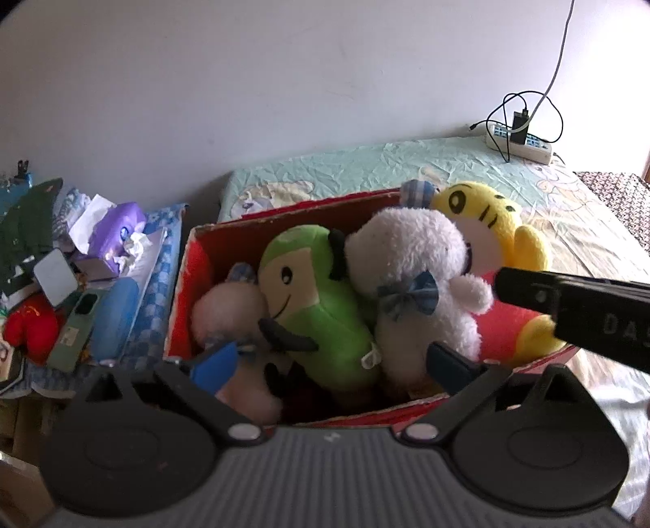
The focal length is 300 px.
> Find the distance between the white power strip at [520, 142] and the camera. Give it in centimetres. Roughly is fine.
53
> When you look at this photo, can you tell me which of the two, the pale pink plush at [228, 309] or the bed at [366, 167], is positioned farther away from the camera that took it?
bed
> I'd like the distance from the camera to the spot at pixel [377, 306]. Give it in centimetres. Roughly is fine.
20
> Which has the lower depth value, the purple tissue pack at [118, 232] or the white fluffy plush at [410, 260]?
white fluffy plush
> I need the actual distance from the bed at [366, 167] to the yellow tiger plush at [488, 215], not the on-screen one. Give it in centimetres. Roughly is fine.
40
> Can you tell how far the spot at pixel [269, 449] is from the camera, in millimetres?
54
